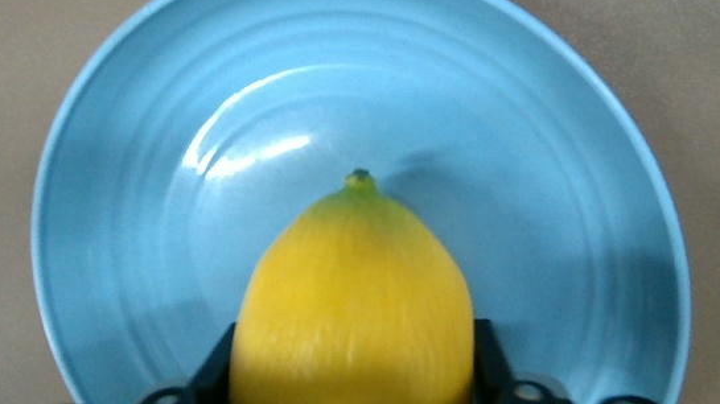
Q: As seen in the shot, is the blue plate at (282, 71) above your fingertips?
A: Yes
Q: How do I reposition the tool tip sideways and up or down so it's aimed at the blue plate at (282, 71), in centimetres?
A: 2.4cm to the left, then 8.5cm up
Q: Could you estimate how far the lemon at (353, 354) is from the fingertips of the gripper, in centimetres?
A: Approximately 6.3cm
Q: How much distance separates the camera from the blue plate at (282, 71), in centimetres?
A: Approximately 15.5cm
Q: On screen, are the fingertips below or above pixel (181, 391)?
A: Above
